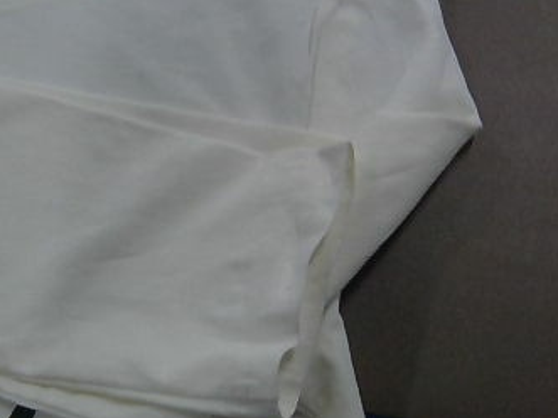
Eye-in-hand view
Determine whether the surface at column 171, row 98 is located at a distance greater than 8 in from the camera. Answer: Yes.
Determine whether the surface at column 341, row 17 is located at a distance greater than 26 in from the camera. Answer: No.
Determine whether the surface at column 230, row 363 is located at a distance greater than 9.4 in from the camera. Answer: Yes.
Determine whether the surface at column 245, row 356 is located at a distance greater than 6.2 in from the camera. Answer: Yes.
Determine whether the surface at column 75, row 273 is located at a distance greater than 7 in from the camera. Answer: Yes.
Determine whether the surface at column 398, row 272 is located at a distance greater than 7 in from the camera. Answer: Yes.
